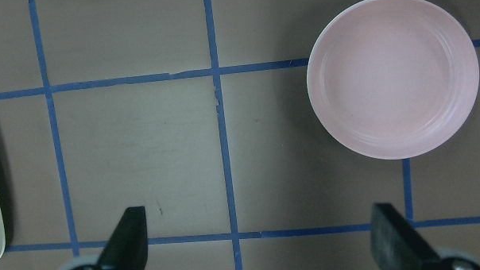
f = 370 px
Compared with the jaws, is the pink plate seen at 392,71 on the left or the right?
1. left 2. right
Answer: 2
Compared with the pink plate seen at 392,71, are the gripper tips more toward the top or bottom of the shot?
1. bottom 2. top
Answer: 1
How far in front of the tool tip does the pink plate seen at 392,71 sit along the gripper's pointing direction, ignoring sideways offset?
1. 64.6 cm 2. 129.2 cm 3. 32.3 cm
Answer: 3
